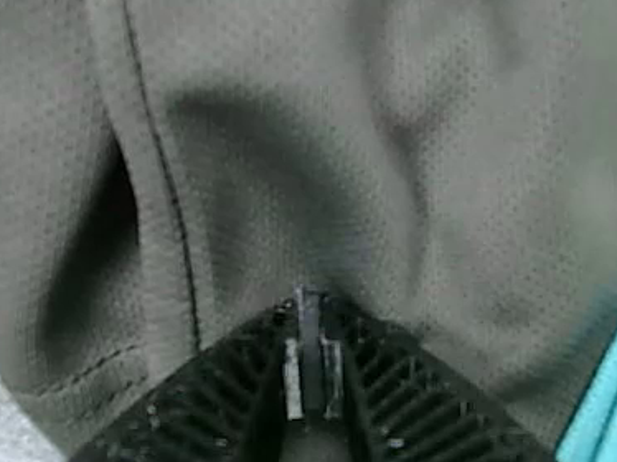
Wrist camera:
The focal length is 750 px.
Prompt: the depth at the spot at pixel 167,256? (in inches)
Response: 5.1

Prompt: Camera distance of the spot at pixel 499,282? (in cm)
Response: 13.0

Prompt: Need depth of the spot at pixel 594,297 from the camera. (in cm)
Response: 13.2

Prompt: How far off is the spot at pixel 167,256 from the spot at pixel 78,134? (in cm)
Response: 2.5

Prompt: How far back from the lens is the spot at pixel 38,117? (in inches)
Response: 5.0

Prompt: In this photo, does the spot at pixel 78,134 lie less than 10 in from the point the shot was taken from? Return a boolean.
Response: True

